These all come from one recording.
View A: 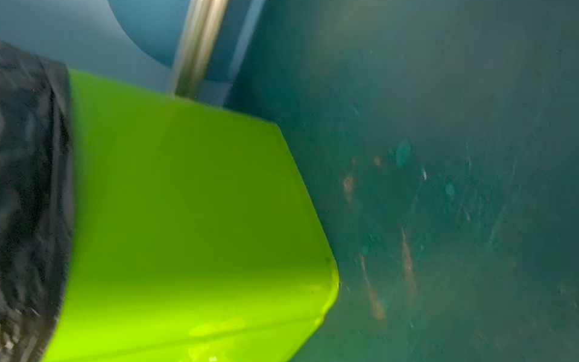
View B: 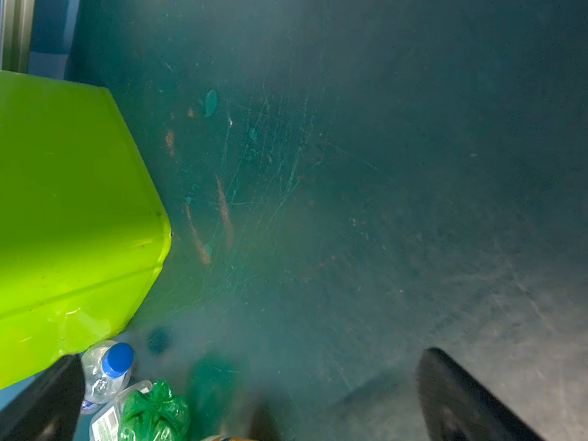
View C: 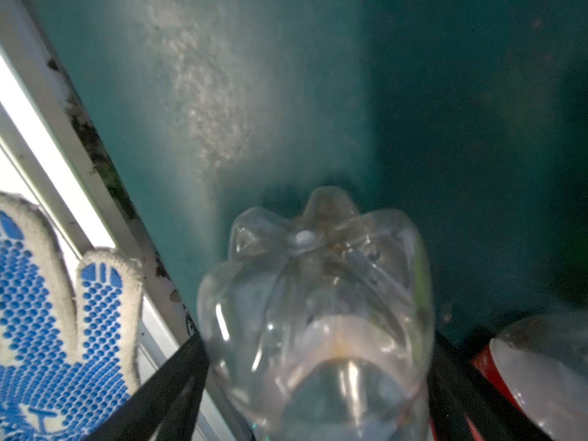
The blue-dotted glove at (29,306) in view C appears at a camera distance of 4 inches.
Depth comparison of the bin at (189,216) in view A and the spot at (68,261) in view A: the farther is the bin at (189,216) in view A.
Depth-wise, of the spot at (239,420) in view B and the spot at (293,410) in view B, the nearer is the spot at (293,410) in view B.
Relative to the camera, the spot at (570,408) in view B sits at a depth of 6 inches.
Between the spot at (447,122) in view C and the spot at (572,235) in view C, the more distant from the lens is the spot at (572,235) in view C.
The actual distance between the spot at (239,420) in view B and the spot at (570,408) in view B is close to 8 inches.
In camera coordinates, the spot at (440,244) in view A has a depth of 11 inches.
